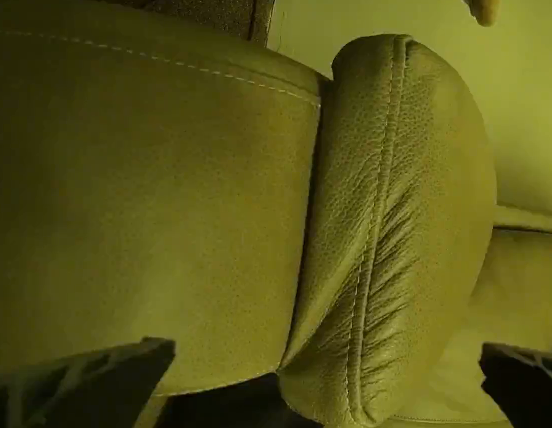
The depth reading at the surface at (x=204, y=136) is 171 millimeters.
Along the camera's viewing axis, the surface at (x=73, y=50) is 157 millimeters out.
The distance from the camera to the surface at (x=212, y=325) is 185 millimeters.
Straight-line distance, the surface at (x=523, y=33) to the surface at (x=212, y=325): 1219 millimeters.
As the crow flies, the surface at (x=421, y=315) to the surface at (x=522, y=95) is 1089 millimeters.
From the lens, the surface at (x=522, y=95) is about 1106 millimeters away.
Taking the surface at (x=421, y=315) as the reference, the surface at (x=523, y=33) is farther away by 901 millimeters.
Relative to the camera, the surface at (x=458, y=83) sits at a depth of 217 millimeters.
